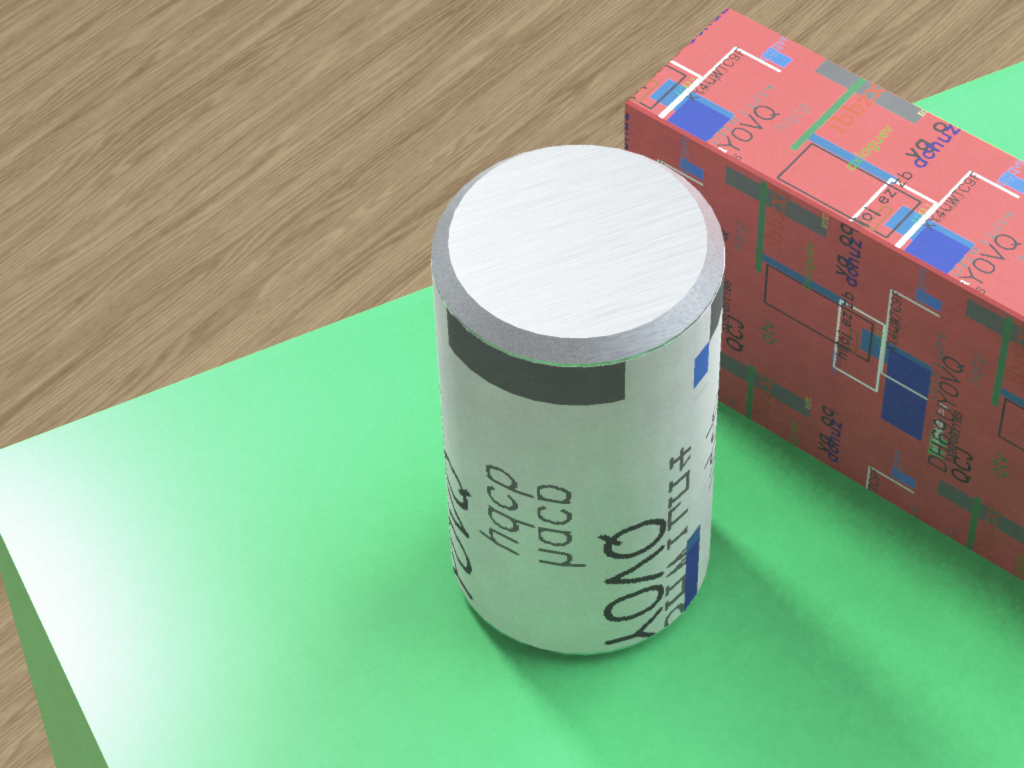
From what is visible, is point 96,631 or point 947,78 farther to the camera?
point 947,78

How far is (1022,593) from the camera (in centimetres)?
71.6

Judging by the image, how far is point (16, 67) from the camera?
2661mm

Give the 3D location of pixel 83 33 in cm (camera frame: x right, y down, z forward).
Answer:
(-40.8, -33.4, 268.8)

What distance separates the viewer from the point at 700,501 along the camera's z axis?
0.681 m

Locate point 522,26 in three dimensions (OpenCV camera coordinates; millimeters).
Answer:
(10, -339, 2680)

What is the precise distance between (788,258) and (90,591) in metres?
0.197

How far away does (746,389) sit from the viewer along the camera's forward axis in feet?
2.442

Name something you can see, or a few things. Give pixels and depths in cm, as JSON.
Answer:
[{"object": "can", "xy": [579, 393], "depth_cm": 62.2}]

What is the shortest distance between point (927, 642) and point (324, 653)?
151 mm

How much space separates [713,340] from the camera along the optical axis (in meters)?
0.639

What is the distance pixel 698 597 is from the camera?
0.718 meters

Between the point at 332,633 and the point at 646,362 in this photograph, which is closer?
the point at 646,362

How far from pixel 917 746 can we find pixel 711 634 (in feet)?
0.194

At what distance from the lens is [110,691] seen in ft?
2.309

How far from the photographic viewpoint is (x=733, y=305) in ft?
2.373

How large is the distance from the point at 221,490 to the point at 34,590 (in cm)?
5.6
